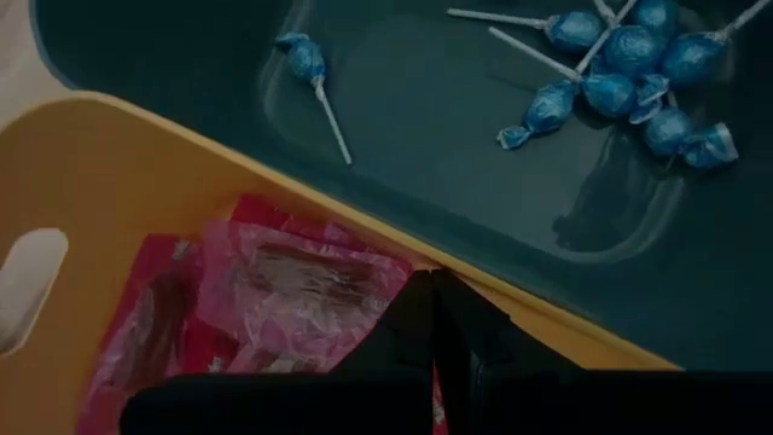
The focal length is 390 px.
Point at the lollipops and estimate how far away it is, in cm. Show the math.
Location: (628, 61)
Opposite edges: (608, 39), (657, 62)
Span in the image = sqrt((657 - 608)^2 + (62 - 39)^2) = 54 px
True span: about 2.7 cm
Depth = focal length * true span / span in the image = 390 * 2.7 / 54 = 19.5 cm
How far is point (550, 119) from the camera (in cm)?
20.4
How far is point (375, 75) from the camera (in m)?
0.233
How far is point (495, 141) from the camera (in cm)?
21.6
